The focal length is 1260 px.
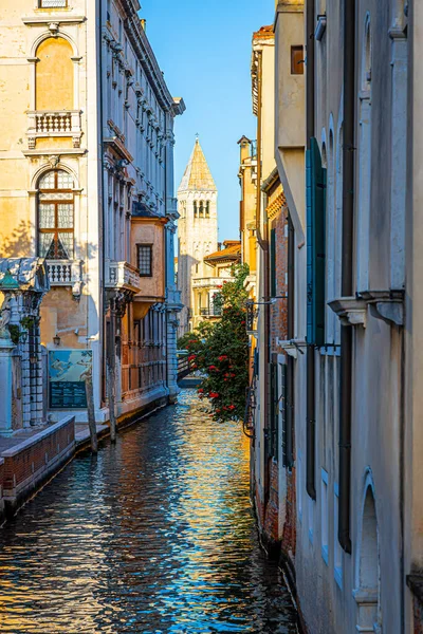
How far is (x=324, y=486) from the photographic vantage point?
35.9 feet

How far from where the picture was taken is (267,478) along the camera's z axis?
18.6m

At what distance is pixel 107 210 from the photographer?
40.1 metres

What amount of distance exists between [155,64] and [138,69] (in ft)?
18.6

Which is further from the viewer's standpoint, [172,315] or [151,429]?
[172,315]

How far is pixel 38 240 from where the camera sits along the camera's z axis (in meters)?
38.3

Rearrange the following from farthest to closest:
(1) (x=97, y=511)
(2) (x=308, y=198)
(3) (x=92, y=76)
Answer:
(3) (x=92, y=76) > (1) (x=97, y=511) > (2) (x=308, y=198)

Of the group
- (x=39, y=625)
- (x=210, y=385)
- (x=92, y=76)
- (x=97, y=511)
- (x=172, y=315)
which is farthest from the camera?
(x=172, y=315)

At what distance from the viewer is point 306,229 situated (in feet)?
38.8

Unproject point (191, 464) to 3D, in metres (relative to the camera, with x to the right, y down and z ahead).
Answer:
(-0.45, 3.42, 29.31)

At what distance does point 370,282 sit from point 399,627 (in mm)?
2003

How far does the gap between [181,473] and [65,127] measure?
14.5m

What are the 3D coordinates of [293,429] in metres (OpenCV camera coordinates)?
(0.96, 1.32, 14.84)

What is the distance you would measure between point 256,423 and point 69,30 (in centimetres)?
1990

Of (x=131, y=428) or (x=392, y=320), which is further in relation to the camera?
(x=131, y=428)

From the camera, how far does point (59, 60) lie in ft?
125

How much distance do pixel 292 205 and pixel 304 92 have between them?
130 cm

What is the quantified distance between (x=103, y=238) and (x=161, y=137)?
23.5m

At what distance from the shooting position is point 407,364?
618 cm

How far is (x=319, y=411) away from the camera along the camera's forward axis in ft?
37.1

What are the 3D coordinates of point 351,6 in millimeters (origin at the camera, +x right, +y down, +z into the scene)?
(967, -2143, 8727)

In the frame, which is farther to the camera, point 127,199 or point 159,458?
point 127,199

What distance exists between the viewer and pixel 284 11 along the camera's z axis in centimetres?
1422
